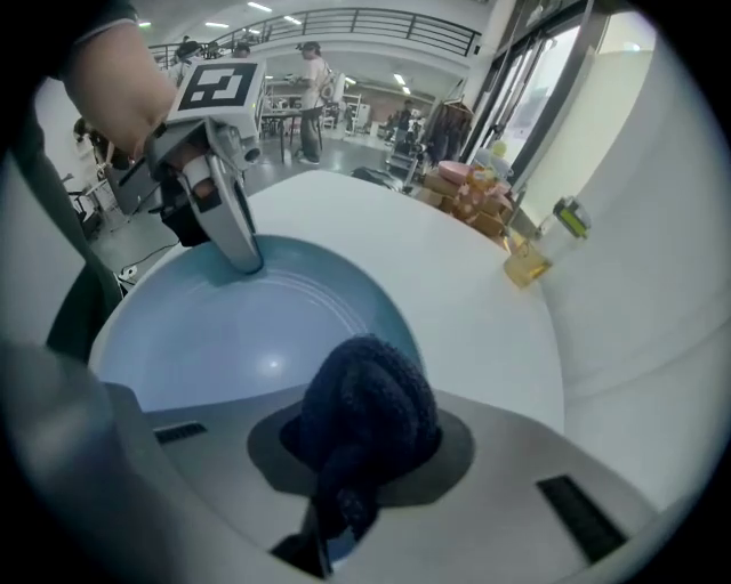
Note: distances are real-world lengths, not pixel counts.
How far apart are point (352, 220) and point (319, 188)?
0.386 feet

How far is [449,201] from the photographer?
0.44m

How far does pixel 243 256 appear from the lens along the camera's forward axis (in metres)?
0.13

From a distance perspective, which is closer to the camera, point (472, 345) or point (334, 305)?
point (334, 305)

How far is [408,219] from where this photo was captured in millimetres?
294

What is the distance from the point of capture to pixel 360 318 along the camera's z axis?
0.470 feet

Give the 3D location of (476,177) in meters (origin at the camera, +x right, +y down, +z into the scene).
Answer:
(0.217, -0.229, 0.271)

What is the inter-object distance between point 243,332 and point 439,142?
2.87 meters

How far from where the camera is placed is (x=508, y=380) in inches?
6.24

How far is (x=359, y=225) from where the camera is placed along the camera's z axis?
0.825 feet

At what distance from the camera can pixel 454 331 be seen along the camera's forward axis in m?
0.18

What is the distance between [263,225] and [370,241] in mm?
155

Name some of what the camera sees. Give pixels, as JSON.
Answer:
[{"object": "bunched dark blue cloth", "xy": [366, 416]}, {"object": "small amber container", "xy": [529, 267]}]

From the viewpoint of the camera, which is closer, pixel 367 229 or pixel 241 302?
pixel 241 302

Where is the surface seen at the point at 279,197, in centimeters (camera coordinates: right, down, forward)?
(-15.3, -16.2, 25.4)

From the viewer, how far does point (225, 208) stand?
0.10m

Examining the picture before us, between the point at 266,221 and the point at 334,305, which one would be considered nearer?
the point at 334,305

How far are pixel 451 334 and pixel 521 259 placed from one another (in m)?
0.21
